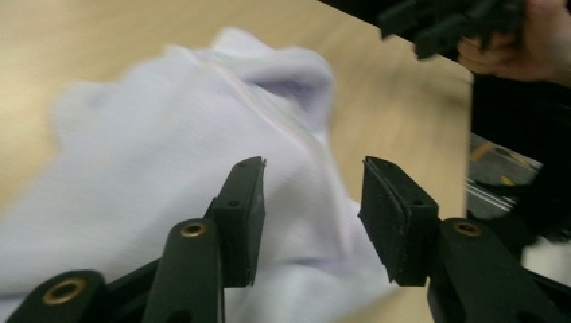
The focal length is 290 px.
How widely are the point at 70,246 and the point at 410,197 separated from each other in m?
0.185

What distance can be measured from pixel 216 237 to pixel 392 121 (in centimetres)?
30.3

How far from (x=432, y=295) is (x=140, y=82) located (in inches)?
10.89

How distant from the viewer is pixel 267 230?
7.50 inches

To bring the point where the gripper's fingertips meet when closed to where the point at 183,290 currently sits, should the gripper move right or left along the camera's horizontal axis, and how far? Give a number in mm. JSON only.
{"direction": "left", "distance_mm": 28}

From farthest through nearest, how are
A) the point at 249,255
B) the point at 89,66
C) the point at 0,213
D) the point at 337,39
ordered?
1. the point at 337,39
2. the point at 89,66
3. the point at 0,213
4. the point at 249,255

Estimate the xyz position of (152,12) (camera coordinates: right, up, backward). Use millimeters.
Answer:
(-167, 187, -364)

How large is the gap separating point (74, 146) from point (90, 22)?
0.190 m

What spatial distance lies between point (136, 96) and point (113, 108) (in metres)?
0.022

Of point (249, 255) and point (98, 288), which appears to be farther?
point (249, 255)

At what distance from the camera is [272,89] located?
30.2cm

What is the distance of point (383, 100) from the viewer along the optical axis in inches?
14.03

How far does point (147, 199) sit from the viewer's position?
18.9 cm

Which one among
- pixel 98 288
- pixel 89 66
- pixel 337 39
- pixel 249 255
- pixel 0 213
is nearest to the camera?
pixel 98 288

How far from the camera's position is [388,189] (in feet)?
0.272

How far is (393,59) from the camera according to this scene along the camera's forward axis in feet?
1.437

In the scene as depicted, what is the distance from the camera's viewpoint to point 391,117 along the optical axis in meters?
0.334

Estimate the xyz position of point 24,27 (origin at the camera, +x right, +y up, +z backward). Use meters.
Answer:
(-0.257, 0.132, -0.286)

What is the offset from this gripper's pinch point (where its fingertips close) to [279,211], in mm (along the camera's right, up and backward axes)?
(-14, -26, -84)

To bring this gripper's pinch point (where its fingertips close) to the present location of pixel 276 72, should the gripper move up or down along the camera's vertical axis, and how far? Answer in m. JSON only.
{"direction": "up", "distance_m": 0.099}

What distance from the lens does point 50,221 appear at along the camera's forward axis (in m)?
0.174

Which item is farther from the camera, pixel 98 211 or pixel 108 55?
pixel 108 55

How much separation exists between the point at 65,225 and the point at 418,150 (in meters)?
0.303

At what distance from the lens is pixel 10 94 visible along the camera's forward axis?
22.8cm

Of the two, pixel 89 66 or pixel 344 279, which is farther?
pixel 89 66

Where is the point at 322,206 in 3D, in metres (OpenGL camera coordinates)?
(0.025, -0.031, -0.200)

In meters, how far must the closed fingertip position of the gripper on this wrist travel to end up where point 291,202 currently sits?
0.090
